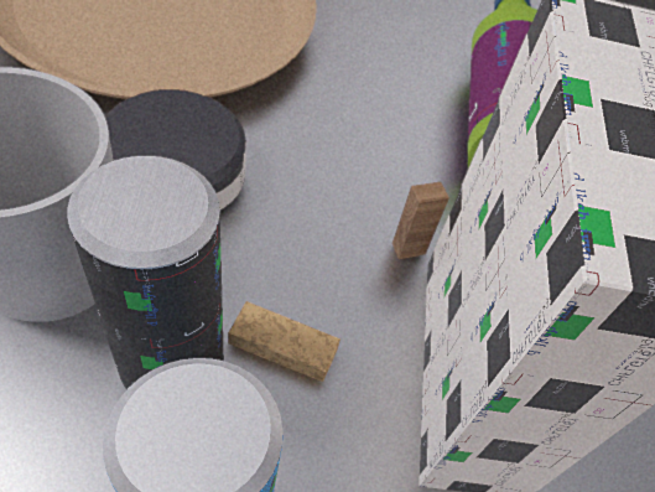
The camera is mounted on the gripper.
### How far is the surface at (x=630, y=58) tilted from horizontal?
0 deg.

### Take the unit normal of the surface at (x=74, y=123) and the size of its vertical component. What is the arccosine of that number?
87 deg.

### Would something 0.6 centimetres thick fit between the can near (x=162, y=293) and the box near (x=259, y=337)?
No.

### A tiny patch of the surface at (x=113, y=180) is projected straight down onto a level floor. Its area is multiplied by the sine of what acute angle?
90 deg.

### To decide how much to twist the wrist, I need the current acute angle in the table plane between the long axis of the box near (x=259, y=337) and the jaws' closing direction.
20 deg.

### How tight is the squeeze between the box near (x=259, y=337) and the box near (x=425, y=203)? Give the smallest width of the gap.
7.8 centimetres.

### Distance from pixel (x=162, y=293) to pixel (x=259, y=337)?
11.1 centimetres.

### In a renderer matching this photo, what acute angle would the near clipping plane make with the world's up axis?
53 deg.

